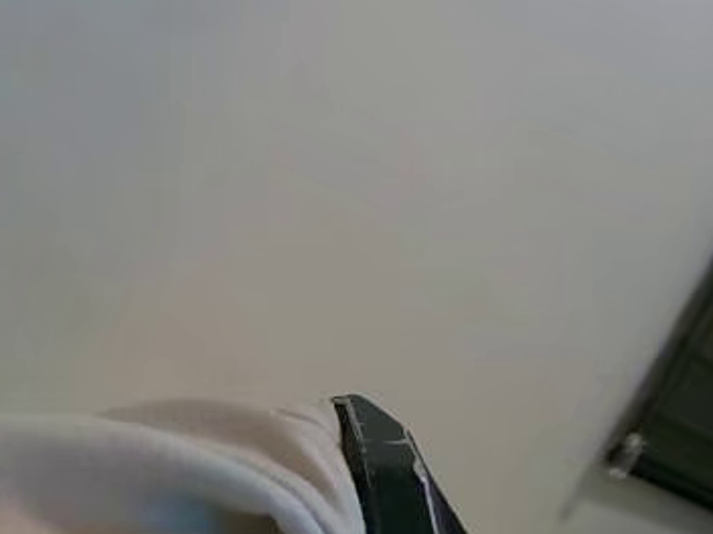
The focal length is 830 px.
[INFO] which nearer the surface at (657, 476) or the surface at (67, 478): The surface at (67, 478)
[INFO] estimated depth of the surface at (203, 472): 0.070 m
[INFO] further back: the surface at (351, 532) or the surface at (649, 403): The surface at (649, 403)
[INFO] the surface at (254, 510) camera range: 0.069 m
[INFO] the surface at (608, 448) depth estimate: 1.169 m
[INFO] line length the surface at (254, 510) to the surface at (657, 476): 1.209 m
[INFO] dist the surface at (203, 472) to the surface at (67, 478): 0.012 m
